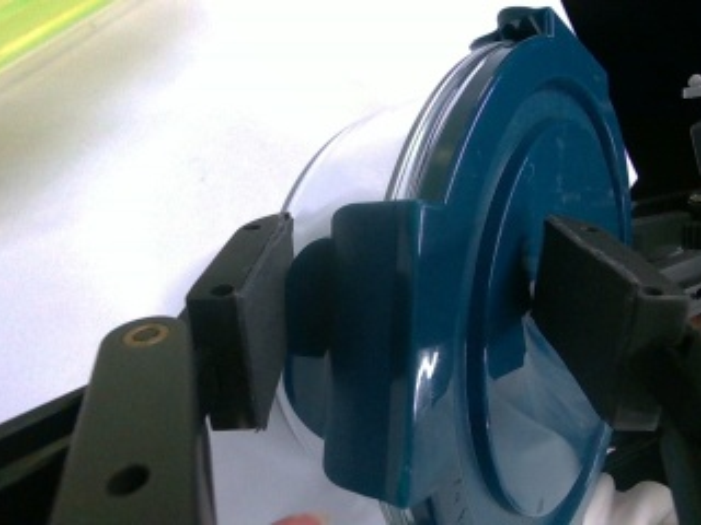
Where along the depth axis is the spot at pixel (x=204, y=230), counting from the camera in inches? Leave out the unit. 6.2
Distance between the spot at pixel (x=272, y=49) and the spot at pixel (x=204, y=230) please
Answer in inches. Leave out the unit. 3.4
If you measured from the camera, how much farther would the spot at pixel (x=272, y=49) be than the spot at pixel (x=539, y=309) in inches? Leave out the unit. 3.2
